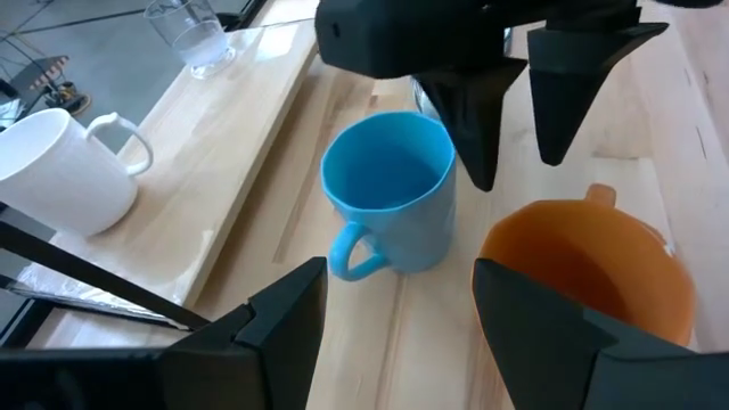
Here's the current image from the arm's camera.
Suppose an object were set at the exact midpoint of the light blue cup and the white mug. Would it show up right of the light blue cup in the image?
no

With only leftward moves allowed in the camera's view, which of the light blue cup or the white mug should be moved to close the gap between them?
the light blue cup

